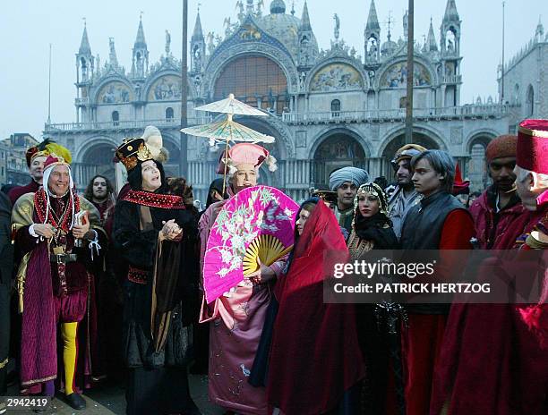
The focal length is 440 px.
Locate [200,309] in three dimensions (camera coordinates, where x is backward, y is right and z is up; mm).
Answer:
(-3660, -608, -836)

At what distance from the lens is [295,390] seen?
9.21 feet

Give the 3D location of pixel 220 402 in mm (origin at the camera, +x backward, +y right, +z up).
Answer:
(-3314, -397, -1458)

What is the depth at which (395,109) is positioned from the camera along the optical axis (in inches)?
990

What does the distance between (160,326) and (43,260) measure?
3.66ft

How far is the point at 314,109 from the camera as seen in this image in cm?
2759

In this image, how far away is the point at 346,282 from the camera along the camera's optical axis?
2783 millimetres

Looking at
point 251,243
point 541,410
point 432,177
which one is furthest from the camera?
point 251,243

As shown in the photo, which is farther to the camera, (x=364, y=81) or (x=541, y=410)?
(x=364, y=81)

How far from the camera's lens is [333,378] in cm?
270

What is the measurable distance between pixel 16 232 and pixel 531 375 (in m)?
3.53

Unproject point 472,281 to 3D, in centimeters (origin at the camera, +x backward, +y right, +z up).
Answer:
(-222, 99, -37)

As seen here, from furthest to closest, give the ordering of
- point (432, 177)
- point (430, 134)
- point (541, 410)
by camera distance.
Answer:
point (430, 134)
point (432, 177)
point (541, 410)

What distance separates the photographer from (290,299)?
2.90 meters

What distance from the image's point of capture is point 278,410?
10.2 feet

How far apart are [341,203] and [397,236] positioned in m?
1.01

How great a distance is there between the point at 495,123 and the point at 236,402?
79.8 ft

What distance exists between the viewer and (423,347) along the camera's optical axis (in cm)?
250

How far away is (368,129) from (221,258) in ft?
75.9

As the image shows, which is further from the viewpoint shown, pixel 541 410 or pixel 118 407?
pixel 118 407

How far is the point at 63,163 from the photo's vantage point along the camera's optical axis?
372 cm

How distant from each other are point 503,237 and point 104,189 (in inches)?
151
